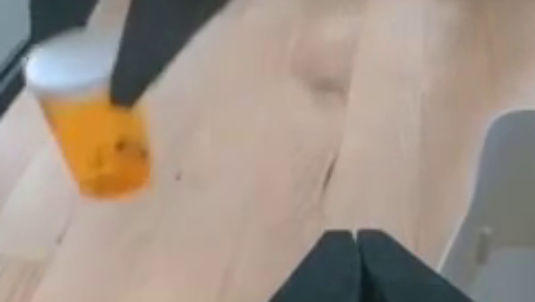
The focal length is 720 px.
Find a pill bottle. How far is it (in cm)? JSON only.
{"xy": [97, 128], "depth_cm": 32.1}
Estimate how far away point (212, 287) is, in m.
0.366
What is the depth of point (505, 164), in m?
0.331
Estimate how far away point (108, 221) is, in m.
0.410
